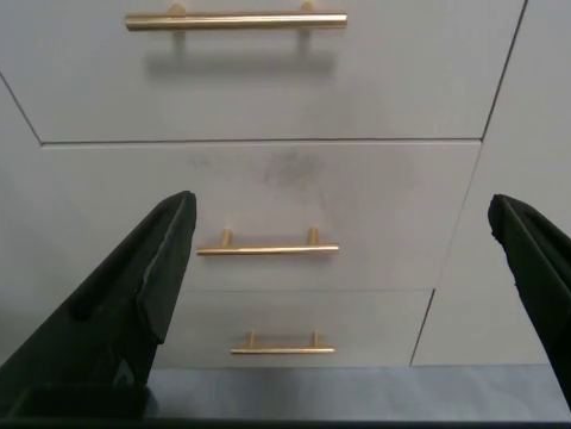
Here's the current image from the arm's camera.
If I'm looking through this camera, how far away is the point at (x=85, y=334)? The point at (x=85, y=334) is at a depth of 7.7 centimetres.
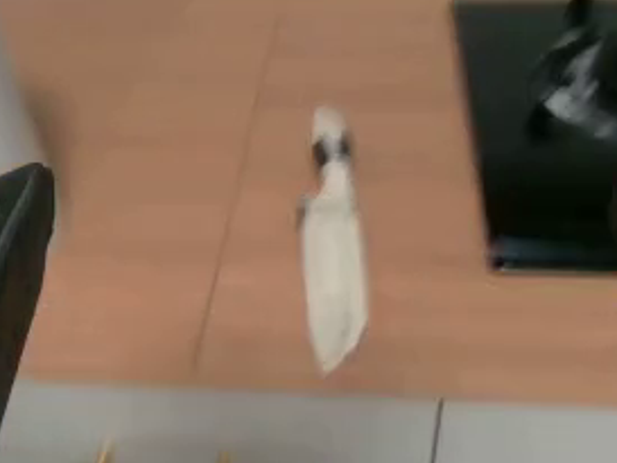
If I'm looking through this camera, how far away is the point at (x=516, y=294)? The point at (x=516, y=294) is at a depth of 49.2 centimetres.
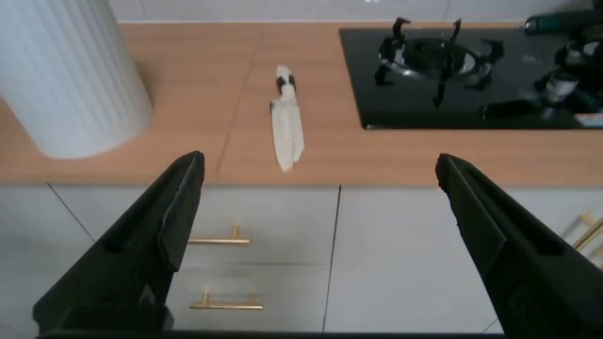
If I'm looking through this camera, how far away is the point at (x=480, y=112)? The point at (x=480, y=112) is at a depth of 47.9 centimetres.
